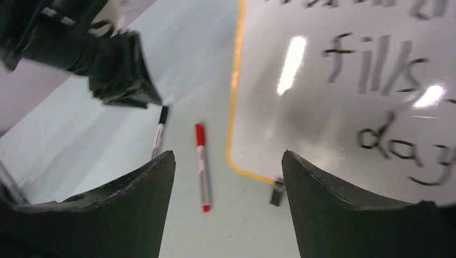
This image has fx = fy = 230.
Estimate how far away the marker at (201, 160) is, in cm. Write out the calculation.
Physical size ≈ 14.1 cm
Endpoints: (199, 123), (206, 212)
Size in the image = √((206 - 199)² + (212 - 123)²) = 89 px
Depth = focal length · physical size / size in the image = 230 · 14.1 / 89 = 36.4 cm
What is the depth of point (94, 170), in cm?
39.8
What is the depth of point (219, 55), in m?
0.47
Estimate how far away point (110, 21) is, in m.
0.30
